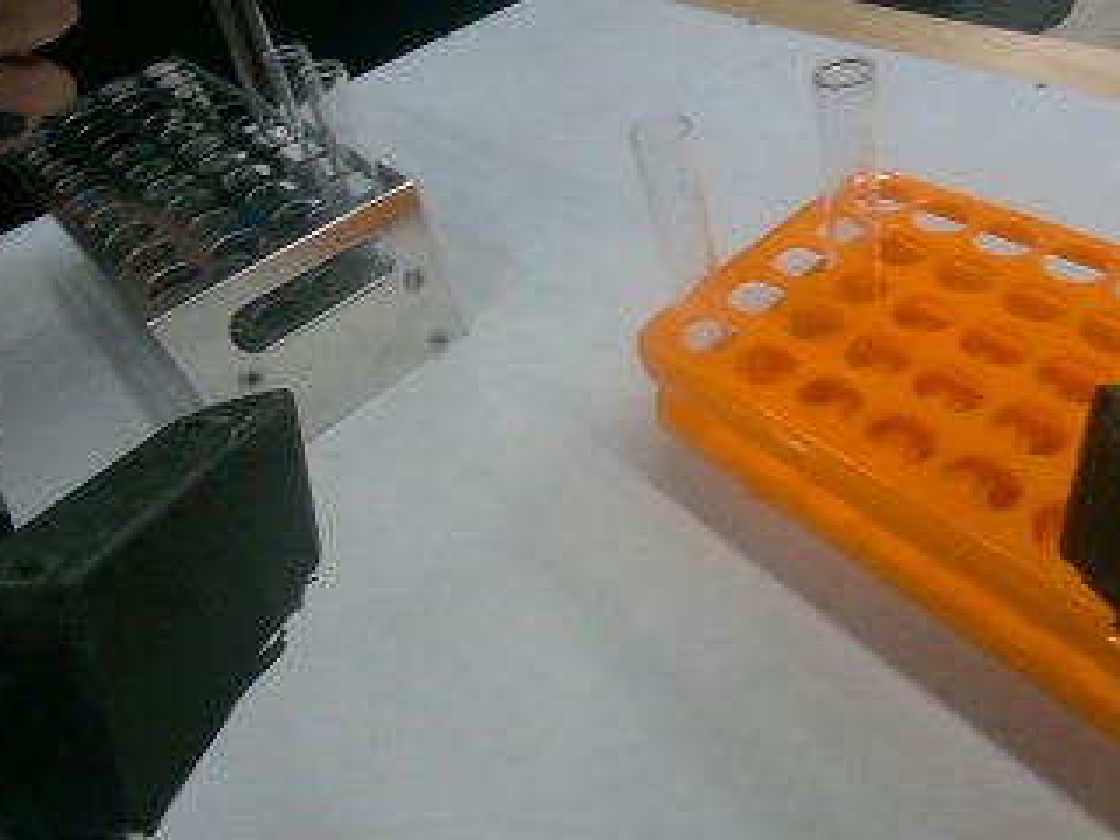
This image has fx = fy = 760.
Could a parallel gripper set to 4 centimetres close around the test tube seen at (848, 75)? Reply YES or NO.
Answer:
YES
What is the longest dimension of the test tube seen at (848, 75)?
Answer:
7.1 centimetres or so.
